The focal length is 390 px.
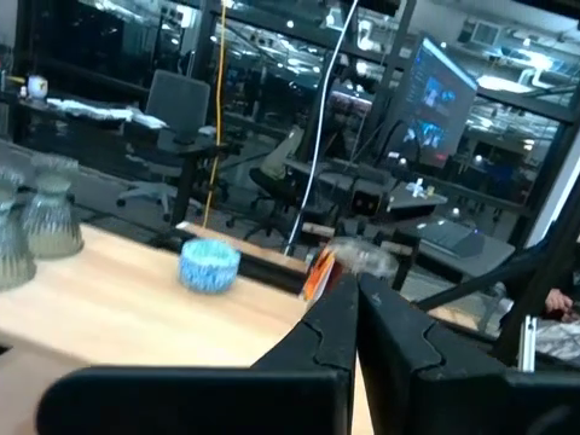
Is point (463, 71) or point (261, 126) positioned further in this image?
point (261, 126)

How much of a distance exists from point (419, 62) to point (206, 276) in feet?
3.353

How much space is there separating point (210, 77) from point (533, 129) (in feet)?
9.384

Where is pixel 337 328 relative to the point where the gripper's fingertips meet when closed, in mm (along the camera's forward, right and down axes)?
(-38, -9, 0)

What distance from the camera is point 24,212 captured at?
404mm

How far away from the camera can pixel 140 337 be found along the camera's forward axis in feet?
1.076

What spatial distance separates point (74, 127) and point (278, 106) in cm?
185.9

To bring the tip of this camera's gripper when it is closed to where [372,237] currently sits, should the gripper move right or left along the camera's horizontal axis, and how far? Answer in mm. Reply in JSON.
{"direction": "right", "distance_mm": 106}

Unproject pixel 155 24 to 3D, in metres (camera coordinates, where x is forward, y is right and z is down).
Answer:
(3.485, -1.166, -1.677)

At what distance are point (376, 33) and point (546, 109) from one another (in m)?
1.581

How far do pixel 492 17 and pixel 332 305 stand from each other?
3860 mm

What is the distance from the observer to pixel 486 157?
3334mm

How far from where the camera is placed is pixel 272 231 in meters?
3.527

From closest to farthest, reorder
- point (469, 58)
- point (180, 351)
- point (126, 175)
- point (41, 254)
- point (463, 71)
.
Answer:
point (180, 351), point (41, 254), point (463, 71), point (469, 58), point (126, 175)

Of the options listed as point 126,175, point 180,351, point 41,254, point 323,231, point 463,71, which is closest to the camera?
point 180,351

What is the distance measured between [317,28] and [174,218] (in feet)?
6.754

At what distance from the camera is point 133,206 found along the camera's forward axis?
3.297m

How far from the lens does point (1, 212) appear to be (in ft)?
1.122

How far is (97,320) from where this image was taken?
1.094ft

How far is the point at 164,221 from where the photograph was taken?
318.8 cm

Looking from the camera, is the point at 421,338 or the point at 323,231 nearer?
the point at 421,338

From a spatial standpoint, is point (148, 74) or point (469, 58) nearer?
point (469, 58)

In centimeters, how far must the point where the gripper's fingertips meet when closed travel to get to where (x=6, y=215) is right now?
35.3

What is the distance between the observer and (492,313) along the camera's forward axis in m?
0.912

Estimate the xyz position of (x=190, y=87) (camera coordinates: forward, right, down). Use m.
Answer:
(3.181, -0.788, -1.035)

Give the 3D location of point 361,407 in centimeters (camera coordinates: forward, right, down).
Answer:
(31.5, 5.9, 15.7)

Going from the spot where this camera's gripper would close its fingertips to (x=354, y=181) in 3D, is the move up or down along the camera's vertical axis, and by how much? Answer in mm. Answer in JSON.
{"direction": "up", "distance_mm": 76}
